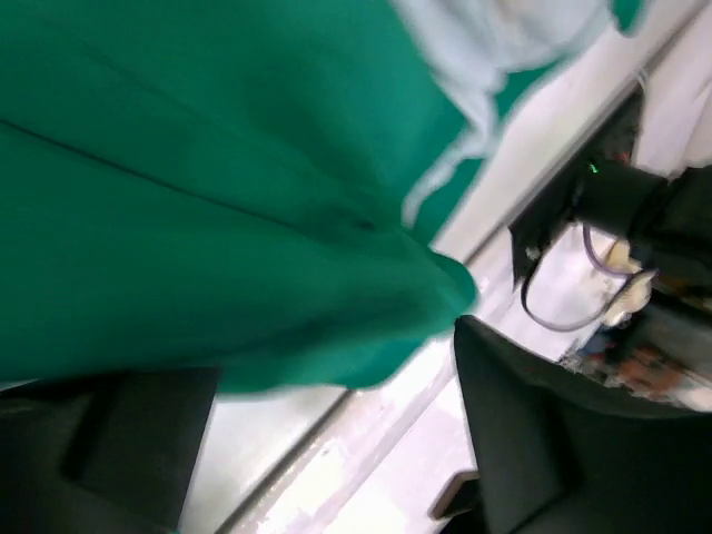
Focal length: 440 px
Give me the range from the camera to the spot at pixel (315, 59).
Around 14.6 centimetres.
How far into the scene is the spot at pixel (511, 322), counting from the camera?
Around 47.7 centimetres.
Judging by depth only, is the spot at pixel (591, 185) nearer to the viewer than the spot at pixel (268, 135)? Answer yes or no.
No.
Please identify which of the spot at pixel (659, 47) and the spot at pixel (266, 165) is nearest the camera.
The spot at pixel (266, 165).
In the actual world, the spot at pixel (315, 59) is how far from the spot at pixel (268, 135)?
Around 3.0 centimetres.
